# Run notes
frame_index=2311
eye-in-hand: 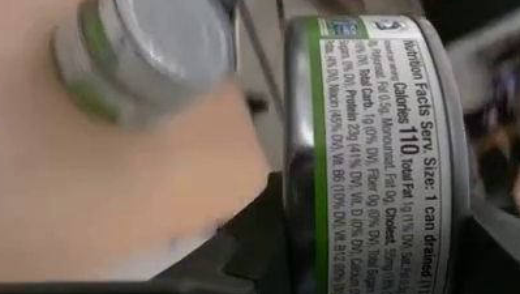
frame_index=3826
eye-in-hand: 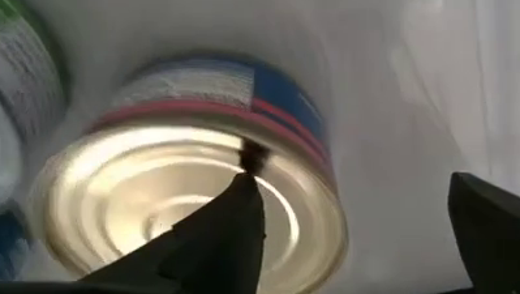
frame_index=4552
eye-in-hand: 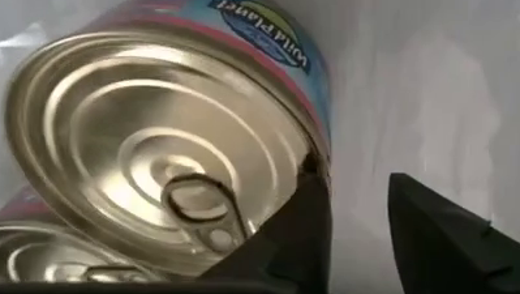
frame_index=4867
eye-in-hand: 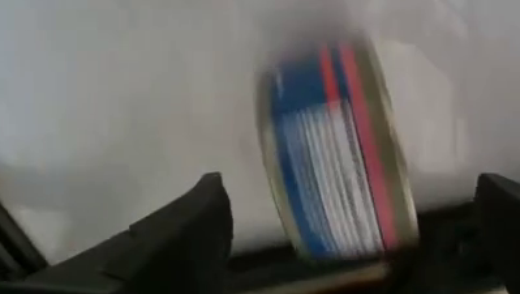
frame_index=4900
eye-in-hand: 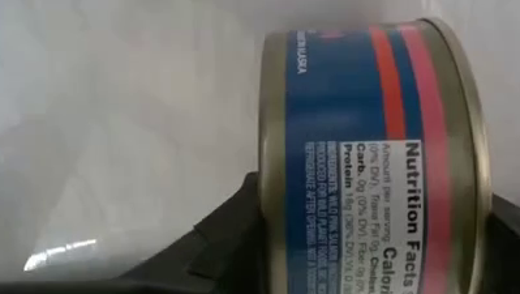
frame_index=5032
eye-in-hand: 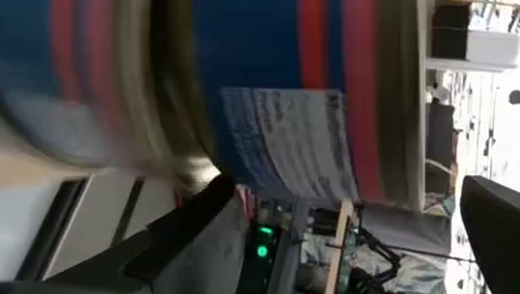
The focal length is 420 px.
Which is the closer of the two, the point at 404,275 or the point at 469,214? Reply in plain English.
The point at 469,214 is nearer.

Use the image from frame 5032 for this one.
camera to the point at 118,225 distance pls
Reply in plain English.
The depth is 201.7 centimeters.

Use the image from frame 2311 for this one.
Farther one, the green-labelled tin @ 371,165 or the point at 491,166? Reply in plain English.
The point at 491,166 is the farther one.

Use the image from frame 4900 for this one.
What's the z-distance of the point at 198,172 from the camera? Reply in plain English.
Close to 18.0 centimeters.

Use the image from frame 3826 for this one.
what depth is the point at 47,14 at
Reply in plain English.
The point at 47,14 sits about 14.0 centimeters away.

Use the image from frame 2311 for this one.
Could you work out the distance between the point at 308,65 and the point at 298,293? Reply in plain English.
Looks like 4.7 centimeters.

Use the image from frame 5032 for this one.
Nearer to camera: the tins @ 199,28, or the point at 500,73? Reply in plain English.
The tins @ 199,28 are closer to the camera.

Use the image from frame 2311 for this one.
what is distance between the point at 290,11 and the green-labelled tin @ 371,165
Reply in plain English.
Approximately 262.3 centimeters.

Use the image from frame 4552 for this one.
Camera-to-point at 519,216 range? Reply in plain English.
It's 15.3 centimeters away.

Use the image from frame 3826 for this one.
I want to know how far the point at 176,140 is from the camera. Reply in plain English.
10.7 centimeters, roughly.

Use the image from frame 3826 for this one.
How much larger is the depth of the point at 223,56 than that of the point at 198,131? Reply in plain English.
Something like 3.5 centimeters.

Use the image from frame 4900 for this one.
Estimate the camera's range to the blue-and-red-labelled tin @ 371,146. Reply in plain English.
Looks like 8.1 centimeters.

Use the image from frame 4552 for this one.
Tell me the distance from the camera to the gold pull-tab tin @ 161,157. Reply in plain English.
Looks like 11.5 centimeters.

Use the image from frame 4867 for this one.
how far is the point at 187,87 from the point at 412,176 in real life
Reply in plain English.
Best guess: 12.9 centimeters.

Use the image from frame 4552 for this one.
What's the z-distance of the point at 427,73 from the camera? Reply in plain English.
About 12.7 centimeters from the camera.

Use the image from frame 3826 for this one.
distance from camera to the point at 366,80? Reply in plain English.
Estimated at 14.1 centimeters.

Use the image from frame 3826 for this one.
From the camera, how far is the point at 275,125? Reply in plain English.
Around 11.2 centimeters.

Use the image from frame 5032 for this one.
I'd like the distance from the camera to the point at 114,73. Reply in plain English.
Its depth is about 8.3 centimeters.

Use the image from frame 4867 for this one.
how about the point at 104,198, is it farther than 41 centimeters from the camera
Nope.

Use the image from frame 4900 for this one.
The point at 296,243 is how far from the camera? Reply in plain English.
8.4 centimeters, roughly.

